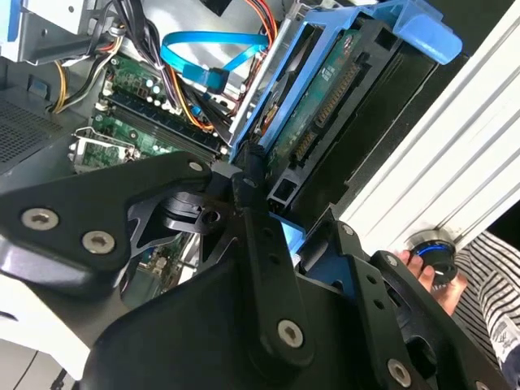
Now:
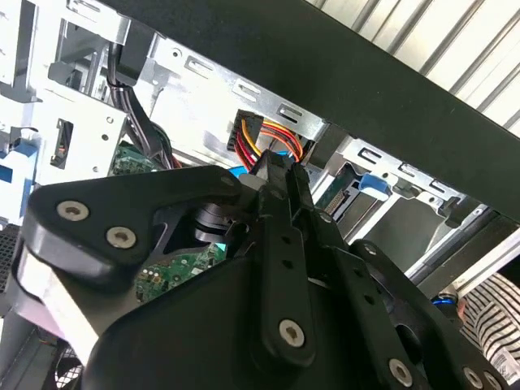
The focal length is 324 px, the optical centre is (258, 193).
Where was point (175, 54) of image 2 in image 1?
out of view
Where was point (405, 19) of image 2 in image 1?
out of view
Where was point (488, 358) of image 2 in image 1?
[489, 328]
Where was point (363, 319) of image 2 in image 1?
on the gripper
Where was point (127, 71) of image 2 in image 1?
out of view
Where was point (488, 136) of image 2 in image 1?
out of view
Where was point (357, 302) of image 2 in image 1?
on the gripper
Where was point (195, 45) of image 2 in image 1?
out of view
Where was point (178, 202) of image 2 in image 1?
on the gripper
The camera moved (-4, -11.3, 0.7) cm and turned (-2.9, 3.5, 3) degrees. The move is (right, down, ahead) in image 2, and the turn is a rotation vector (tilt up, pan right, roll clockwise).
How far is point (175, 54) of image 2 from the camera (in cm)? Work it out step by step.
Same point in image 1: out of view, so can't triangulate
Estimated depth ≈ 13.2 cm
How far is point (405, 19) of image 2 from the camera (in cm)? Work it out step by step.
Same point in image 1: out of view, so can't triangulate
Estimated depth ≈ 27.9 cm
